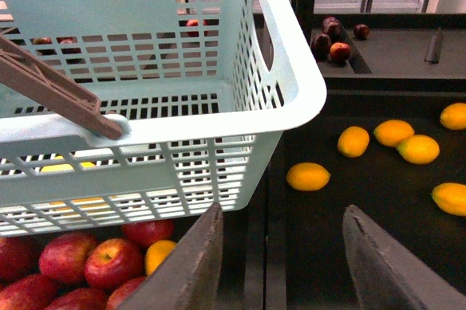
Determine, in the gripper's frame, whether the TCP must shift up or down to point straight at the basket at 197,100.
down

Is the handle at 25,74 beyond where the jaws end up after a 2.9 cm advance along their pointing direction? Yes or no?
Yes

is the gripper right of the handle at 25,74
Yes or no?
Yes

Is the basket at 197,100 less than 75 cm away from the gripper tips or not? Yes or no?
Yes

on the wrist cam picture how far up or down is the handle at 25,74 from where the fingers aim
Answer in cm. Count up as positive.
2.7

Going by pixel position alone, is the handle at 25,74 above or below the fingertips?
Above

